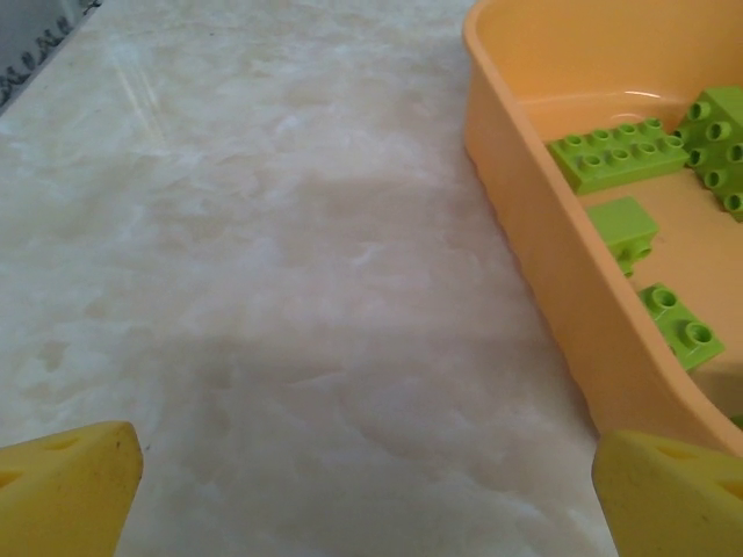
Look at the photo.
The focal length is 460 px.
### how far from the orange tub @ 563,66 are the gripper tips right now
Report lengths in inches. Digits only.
9.6

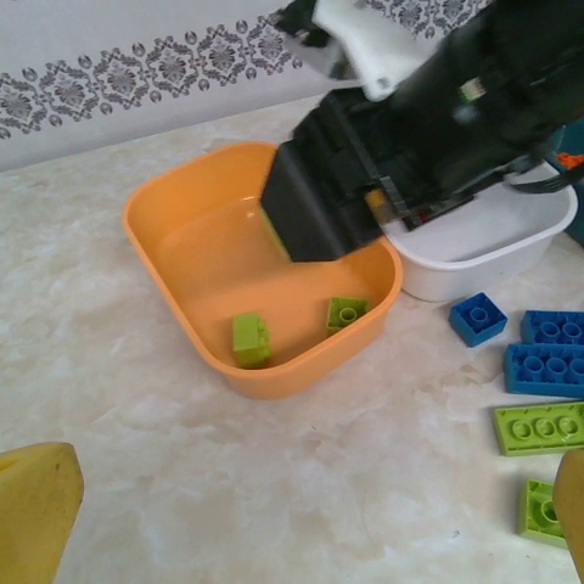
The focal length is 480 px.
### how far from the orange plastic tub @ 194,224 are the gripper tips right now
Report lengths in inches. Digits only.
16.4

